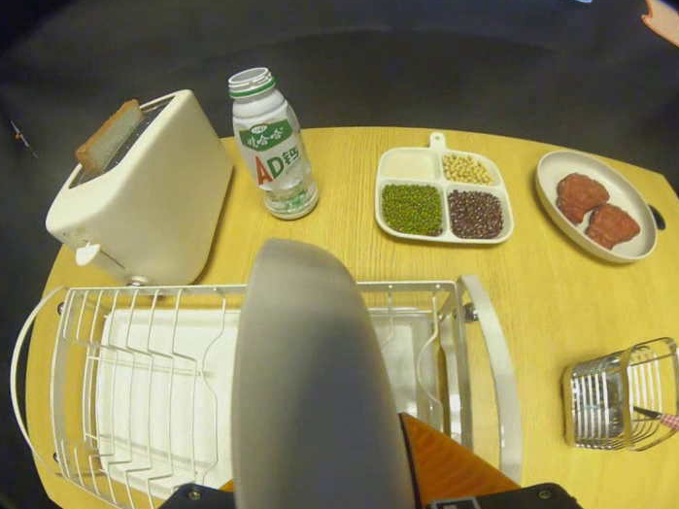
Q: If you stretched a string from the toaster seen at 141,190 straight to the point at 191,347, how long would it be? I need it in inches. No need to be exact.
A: about 7 in
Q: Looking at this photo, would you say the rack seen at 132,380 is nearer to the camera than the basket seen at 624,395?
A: no
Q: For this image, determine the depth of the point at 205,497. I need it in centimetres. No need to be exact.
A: about 6 cm
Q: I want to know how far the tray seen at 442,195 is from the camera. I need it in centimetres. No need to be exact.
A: about 34 cm
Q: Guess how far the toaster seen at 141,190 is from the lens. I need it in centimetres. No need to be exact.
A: about 22 cm
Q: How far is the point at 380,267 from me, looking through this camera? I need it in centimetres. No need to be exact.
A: about 31 cm
